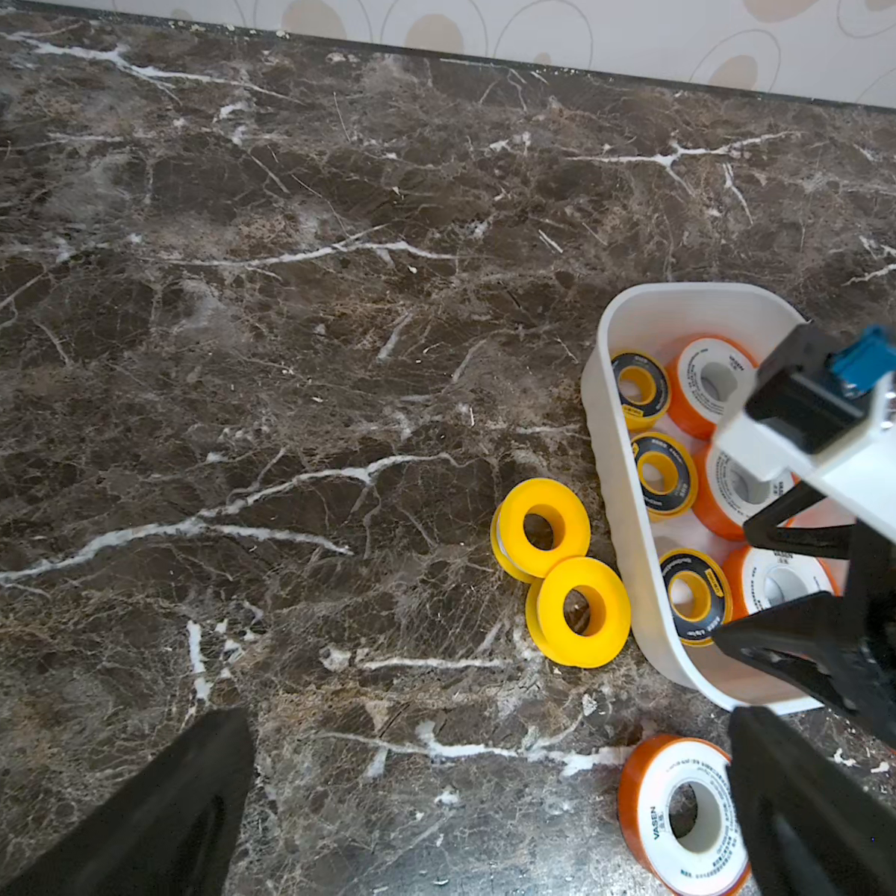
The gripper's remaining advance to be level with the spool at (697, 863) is 8.1 cm.
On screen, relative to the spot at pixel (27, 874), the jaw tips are higher.
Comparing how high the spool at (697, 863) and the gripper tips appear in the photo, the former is lower.
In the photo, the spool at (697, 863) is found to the right of the gripper.
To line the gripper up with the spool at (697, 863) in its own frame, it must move 21.5 cm down.
